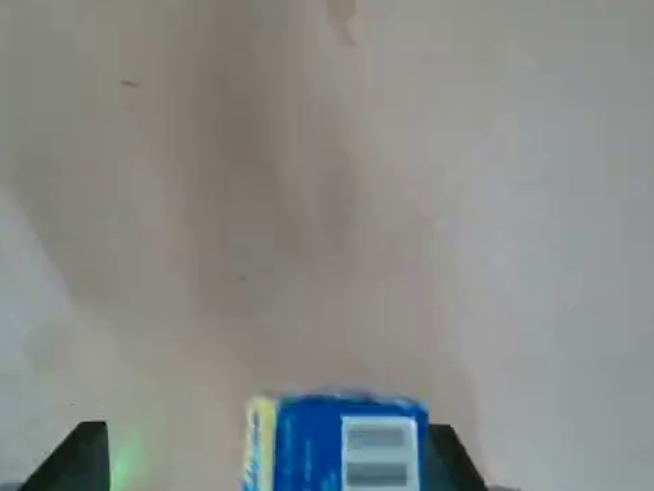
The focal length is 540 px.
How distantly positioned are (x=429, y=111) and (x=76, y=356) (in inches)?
20.90

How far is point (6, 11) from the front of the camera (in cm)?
47.0

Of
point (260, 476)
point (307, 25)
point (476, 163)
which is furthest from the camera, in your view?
point (476, 163)

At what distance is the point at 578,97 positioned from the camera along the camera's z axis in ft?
1.511

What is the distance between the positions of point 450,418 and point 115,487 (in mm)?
534

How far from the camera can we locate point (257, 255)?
0.572 metres

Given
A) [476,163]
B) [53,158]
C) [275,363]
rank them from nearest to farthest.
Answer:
[476,163] → [53,158] → [275,363]

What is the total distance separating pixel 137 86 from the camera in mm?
493

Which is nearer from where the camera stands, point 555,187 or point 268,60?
point 268,60

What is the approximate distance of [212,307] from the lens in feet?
2.014

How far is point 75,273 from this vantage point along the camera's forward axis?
0.611 m

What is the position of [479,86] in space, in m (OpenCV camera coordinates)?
(0.128, -0.135, 0.464)

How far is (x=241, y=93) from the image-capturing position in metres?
0.487

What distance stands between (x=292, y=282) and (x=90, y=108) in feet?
0.882

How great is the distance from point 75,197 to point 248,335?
246 mm

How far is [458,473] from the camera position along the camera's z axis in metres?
0.115

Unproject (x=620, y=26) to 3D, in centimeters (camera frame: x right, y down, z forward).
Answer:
(22.8, -17.0, 43.1)

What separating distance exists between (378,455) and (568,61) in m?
0.379

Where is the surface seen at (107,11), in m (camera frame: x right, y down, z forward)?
(-0.193, -0.205, 0.463)

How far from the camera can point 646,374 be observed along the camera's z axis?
60.2 centimetres

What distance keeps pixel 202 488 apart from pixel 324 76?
63.2 cm

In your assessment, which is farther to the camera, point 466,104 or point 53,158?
point 53,158

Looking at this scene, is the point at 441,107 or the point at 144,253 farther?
the point at 144,253
